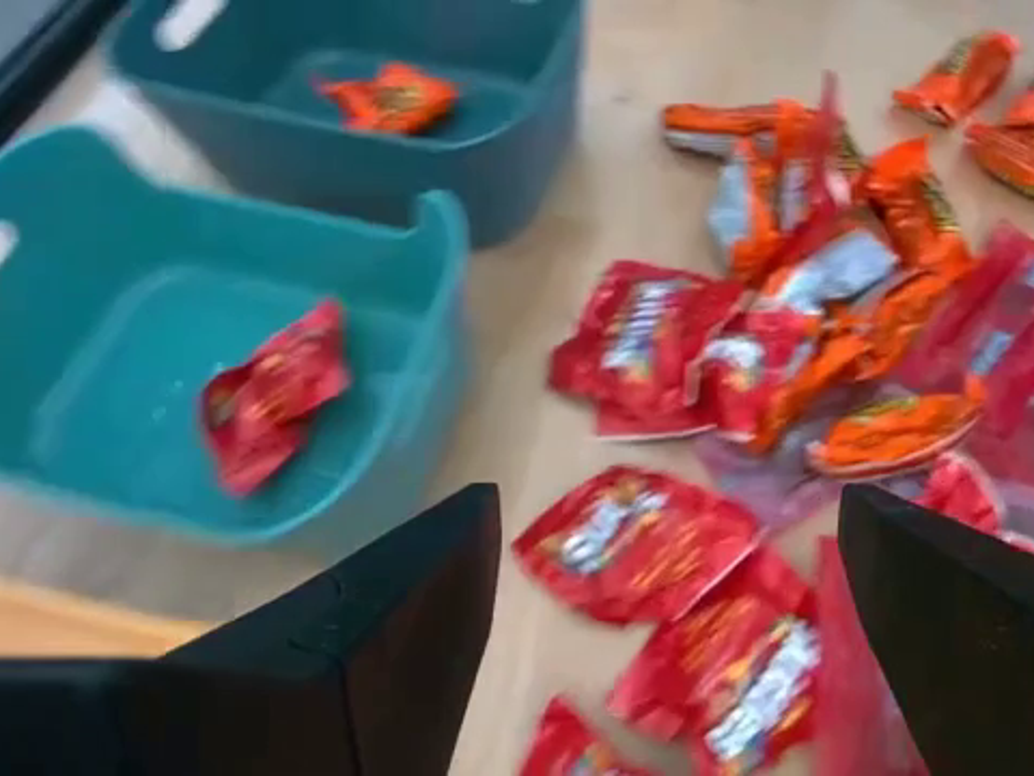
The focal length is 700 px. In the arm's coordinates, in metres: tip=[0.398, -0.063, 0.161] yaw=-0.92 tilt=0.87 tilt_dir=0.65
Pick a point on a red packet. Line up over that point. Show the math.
Red packet: at (270, 397)
Where the gripper would land: (654, 671)
Error right in the picture ~ -0.156 m
Error up in the picture ~ 0.105 m
Picture right, in the arm's axes = (cos(yaw), sin(yaw)) = (cos(-0.92), sin(-0.92)) = (0.606, -0.796)
Picture up, in the arm's axes = (-sin(yaw), cos(yaw)) = (0.796, 0.606)
Move = error right * picture right + error up * picture up = -0.156 * (0.606, -0.796) + 0.105 * (0.796, 0.606) = (-0.011, 0.188) m
Goal = tip + move = (0.398, -0.063) + (-0.011, 0.188) = (0.387, 0.125) m
Distance to move = sqrt((-0.011)**2 + 0.188**2) = 0.188 m
Already lined up (within 0.02 m)? 0.188 >= 0.02, so no
